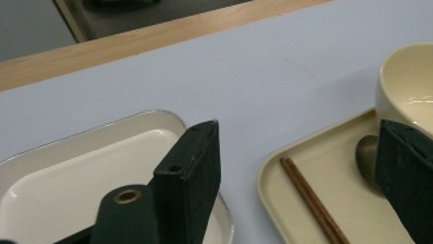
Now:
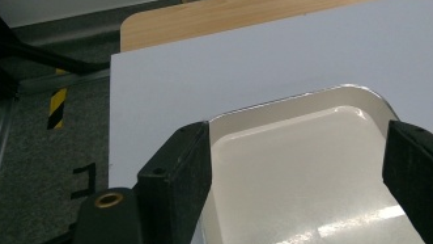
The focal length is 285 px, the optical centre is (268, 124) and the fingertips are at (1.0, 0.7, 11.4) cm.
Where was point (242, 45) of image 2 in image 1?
[68, 88]
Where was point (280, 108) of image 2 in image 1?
[84, 140]
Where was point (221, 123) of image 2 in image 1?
[17, 164]
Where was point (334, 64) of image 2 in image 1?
[154, 95]
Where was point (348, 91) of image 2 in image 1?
[153, 116]
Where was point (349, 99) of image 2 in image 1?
[157, 122]
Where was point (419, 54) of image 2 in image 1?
[232, 76]
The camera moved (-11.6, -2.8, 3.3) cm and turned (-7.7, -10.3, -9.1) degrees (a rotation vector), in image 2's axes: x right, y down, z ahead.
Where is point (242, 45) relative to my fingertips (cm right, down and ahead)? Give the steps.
In image 1: (68, 88)
Lens distortion: small
Corrected for the turn = (68, 88) rotated by (7.7, 10.3, 9.1) degrees = (142, 28)
Parallax in x = 142 - 242 = -100 px
Pixels from centre = 142 - 268 = -126 px
Depth = (focal length × move right - pixels from centre × move ahead) / parallax = (285 × (-11.6) - (-126) × 3.3) / (-100) = (-3306 - (-415.8)) / (-100) = -2890.2 / (-100) = 28.9 cm
Right of the camera = (x - centre x) × depth / focal length = (242 - 268) × 28.9 / 285 = -2.6 cm
Down from the camera = (y - centre y) × depth / focal length = (45 - 124) × 28.9 / 285 = -8.0 cm
From the fingertips = (right, down, depth) - fingertips = (-2.6, -8.0, 28.9) - (1.0, 0.7, 11.4) = (-3.6, -8.7, 17.5) cm
Between the fingers? no
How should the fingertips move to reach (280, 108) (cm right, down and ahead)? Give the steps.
In image 1: (84, 140)
Lens distortion: small
Corrected for the turn = (84, 140) rotated by (7.7, 10.3, 9.1) degrees = (151, 79)
Parallax in x = 151 - 280 = -129 px
Pixels from centre = 151 - 268 = -117 px
Depth = (focal length × move right - pixels from centre × move ahead) / parallax = (285 × (-11.6) - (-117) × 3.3) / (-129) = (-3306 - (-386.1)) / (-129) = -2919.9 / (-129) = 22.6 cm
Right of the camera = (x - centre x) × depth / focal length = (280 - 268) × 22.6 / 285 = 1.0 cm
Down from the camera = (y - centre y) × depth / focal length = (108 - 124) × 22.6 / 285 = -1.3 cm
From the fingertips = (right, down, depth) - fingertips = (1.0, -1.3, 22.6) - (1.0, 0.7, 11.4) = (0.0, -2.0, 11.2) cm
Between the fingers? no
